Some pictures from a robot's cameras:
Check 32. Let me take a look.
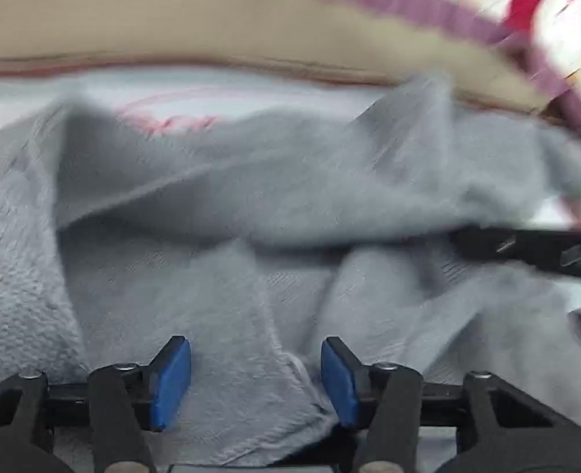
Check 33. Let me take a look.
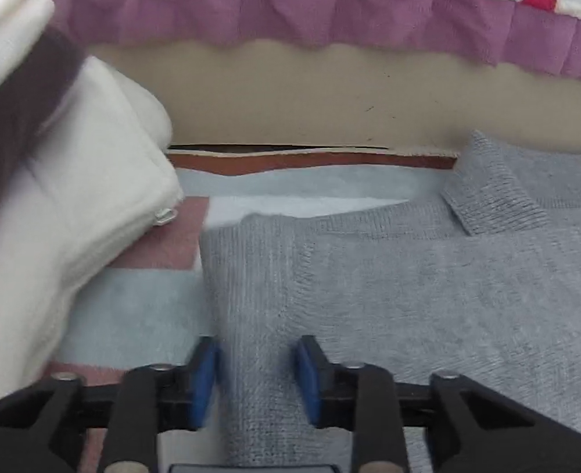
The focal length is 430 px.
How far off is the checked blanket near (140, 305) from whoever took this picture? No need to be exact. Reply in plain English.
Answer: By my estimate, the checked blanket near (140, 305) is 19 cm from the camera.
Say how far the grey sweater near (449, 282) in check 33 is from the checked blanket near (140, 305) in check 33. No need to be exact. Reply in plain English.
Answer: The grey sweater near (449, 282) in check 33 and the checked blanket near (140, 305) in check 33 are 14 cm apart.
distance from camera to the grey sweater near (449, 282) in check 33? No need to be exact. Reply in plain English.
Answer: The range from the camera to the grey sweater near (449, 282) in check 33 is 17 cm.
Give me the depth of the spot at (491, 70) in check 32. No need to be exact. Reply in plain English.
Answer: Along the camera's viewing axis, the spot at (491, 70) in check 32 is 50 cm out.
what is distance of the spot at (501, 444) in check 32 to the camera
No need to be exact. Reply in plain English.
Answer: Relative to the camera, the spot at (501, 444) in check 32 sits at a depth of 6 cm.
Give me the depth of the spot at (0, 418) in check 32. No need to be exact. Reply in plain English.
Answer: The camera is separated from the spot at (0, 418) in check 32 by 7 cm.
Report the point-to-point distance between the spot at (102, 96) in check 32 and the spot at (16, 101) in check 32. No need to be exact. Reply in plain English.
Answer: The segment joining the spot at (102, 96) in check 32 and the spot at (16, 101) in check 32 has a length of 6 cm.
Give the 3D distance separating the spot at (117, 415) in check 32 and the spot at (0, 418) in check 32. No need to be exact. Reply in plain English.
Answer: Measured point to point, the spot at (117, 415) in check 32 and the spot at (0, 418) in check 32 are 3 cm apart.
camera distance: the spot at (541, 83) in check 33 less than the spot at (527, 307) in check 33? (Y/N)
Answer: N.
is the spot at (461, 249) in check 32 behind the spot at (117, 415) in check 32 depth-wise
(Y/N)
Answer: Y.
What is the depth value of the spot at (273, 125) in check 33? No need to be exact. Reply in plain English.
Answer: The distance from the camera to the spot at (273, 125) in check 33 is 29 cm.
